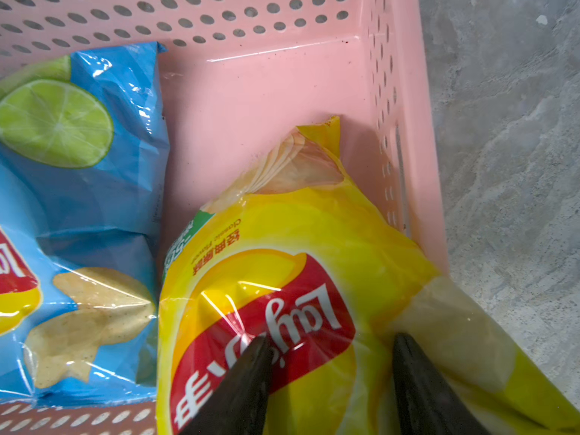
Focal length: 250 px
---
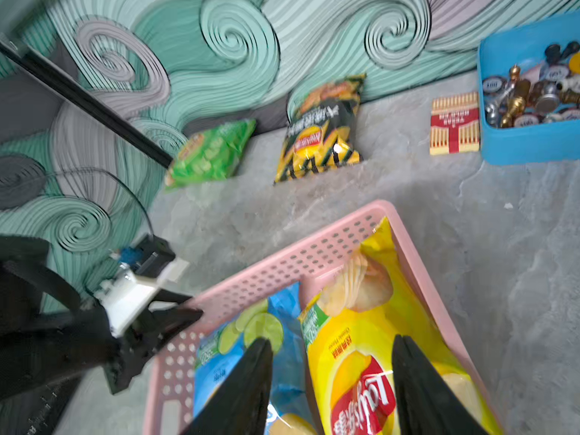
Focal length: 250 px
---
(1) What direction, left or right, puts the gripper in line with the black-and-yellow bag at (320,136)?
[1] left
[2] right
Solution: 1
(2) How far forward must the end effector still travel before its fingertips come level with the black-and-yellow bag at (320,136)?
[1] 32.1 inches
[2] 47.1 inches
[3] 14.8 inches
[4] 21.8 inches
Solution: 3
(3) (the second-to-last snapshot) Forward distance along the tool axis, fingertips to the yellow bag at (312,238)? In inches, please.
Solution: 0.4 inches
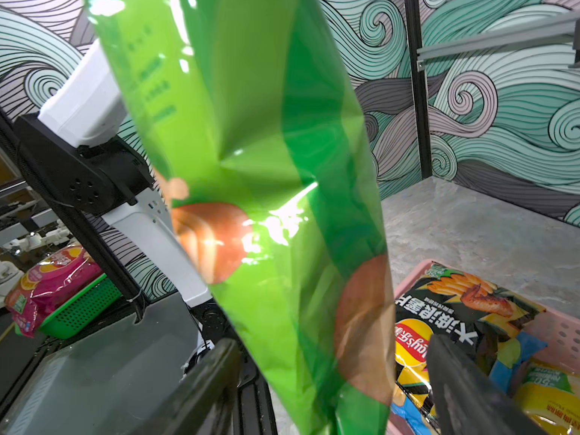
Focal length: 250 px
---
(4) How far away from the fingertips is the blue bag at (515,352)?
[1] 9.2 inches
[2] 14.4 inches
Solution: 2
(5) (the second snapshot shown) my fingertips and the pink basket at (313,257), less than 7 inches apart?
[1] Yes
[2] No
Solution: 2
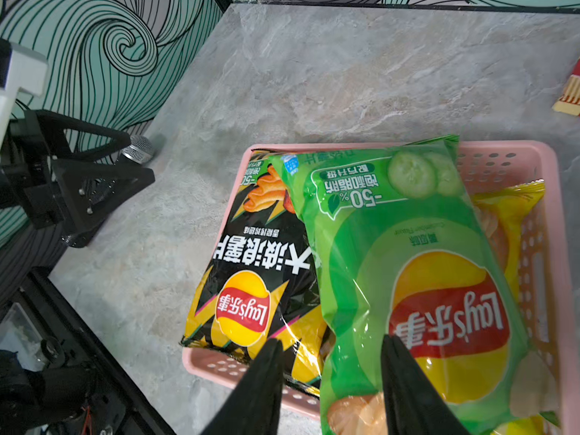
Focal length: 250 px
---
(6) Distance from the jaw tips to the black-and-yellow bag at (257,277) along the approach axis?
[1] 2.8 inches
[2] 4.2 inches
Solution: 2
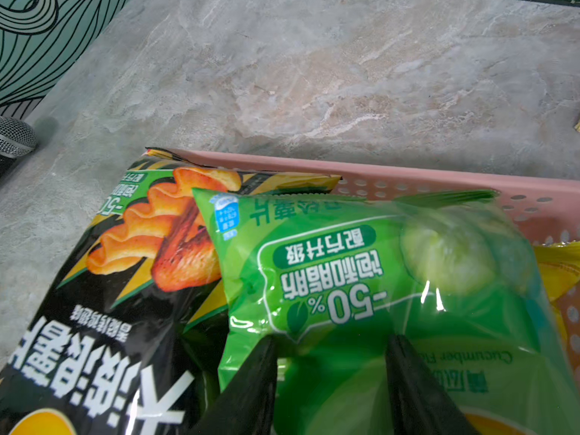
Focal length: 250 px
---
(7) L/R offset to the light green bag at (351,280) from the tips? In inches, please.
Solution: Right: 0.3 inches
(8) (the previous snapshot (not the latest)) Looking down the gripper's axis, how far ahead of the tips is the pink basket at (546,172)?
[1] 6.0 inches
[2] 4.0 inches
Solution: 1
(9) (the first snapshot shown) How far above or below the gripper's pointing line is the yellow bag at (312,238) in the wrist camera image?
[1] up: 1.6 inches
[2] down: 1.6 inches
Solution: 1
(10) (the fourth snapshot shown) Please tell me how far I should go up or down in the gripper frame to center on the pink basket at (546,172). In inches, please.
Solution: Up: 0.5 inches
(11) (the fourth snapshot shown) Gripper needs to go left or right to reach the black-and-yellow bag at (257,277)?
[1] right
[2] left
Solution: 2
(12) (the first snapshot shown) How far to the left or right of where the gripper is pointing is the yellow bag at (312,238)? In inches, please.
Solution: Left: 0.2 inches
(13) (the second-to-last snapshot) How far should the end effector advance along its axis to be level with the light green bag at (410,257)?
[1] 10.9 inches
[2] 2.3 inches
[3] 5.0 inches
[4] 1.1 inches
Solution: 2
